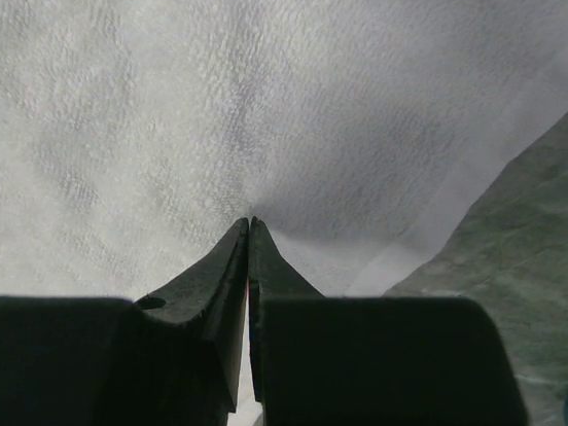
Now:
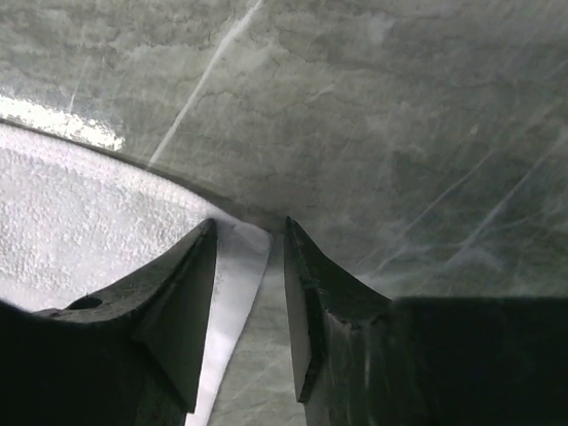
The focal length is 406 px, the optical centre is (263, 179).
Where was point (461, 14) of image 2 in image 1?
out of view
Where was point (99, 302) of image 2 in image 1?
on the gripper
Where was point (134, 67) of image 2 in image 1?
out of view
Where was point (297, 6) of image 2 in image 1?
out of view
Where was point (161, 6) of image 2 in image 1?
out of view
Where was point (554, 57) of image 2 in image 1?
out of view
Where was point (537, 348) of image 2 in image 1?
on the gripper
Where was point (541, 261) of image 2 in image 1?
out of view
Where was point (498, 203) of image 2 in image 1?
out of view
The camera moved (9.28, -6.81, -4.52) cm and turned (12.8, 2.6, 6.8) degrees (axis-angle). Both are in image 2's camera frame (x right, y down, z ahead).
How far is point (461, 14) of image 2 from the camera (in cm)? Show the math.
In image 1: out of view, so can't triangulate
Depth ~ 12.2 cm
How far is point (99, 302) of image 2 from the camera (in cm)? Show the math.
In image 1: it moves with the camera, so can't triangulate
Depth ~ 7.6 cm
